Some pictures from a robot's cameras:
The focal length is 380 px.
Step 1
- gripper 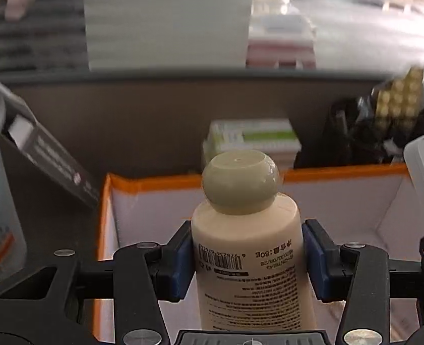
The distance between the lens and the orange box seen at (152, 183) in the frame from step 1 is 0.306 m.
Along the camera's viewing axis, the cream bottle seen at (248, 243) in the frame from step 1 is 0.113 m out.
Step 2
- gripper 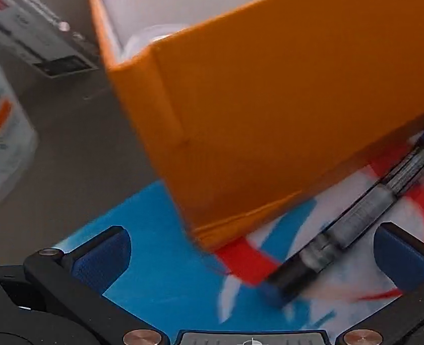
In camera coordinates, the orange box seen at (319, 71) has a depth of 0.126 m.
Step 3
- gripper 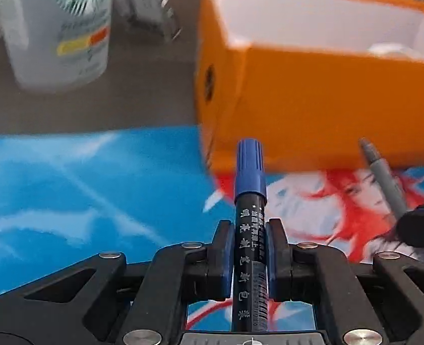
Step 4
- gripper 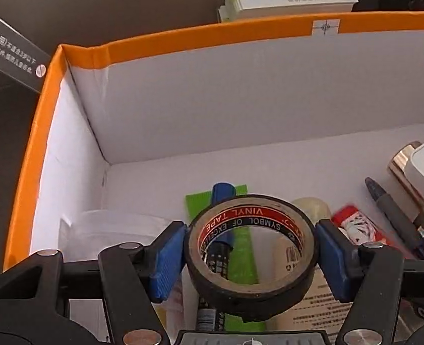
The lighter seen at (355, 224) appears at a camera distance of 0.196 m.
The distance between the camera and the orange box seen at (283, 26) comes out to 0.178 m.
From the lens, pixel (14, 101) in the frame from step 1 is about 0.268 m away.
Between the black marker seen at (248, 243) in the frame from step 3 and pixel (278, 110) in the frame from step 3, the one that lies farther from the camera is pixel (278, 110) in the frame from step 3.
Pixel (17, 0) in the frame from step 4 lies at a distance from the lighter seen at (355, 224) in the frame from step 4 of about 0.307 m.
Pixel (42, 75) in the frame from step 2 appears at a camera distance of 0.377 m.
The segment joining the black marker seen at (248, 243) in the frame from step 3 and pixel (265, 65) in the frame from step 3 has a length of 0.131 m.
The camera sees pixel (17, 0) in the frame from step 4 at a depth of 0.263 m.
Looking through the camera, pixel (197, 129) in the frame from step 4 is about 0.235 m away.
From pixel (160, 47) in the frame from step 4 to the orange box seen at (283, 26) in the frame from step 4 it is 0.064 m.
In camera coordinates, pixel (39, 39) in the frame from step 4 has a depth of 0.296 m.
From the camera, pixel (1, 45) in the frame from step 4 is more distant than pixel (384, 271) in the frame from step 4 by 0.119 m.
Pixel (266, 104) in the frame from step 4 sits 0.222 m from the camera.
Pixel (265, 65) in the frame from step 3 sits 0.222 m from the camera.
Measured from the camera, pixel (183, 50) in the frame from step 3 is 0.444 m away.
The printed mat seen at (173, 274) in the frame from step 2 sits 0.176 m from the camera.
